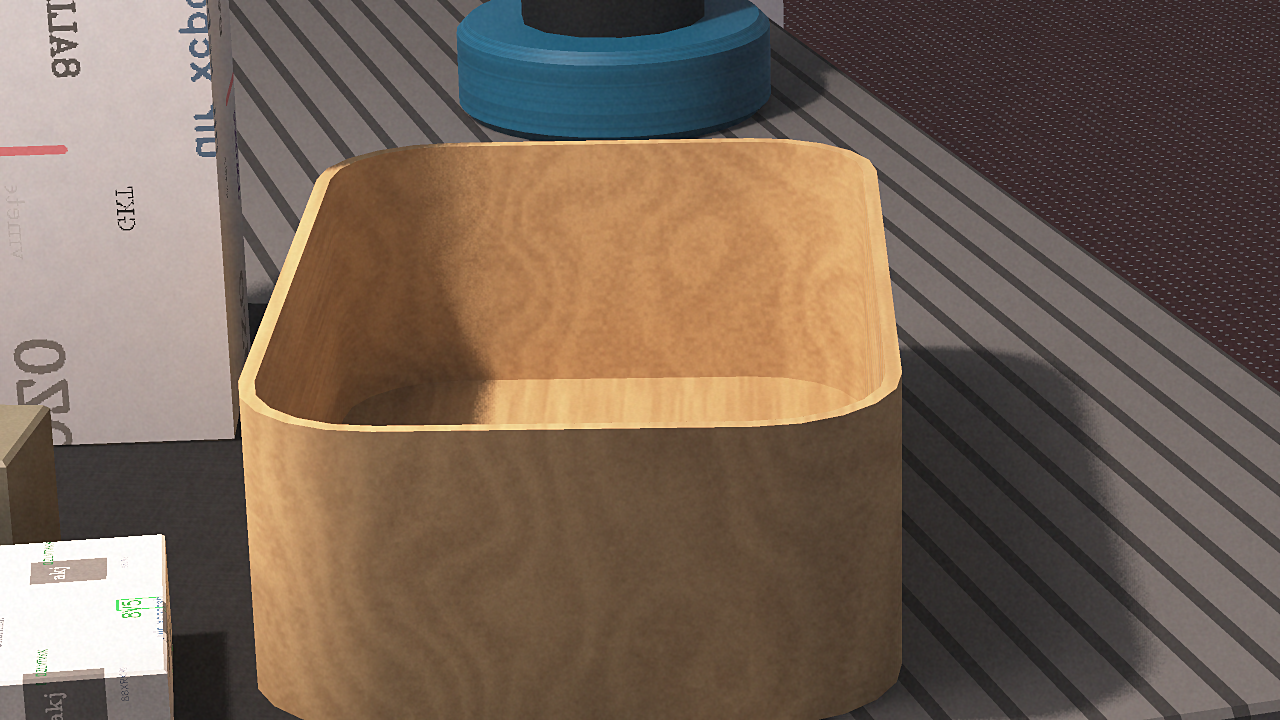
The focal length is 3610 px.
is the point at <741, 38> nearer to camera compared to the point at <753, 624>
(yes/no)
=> no
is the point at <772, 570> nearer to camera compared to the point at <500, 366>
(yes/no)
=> yes
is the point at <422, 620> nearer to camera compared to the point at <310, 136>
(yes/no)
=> yes
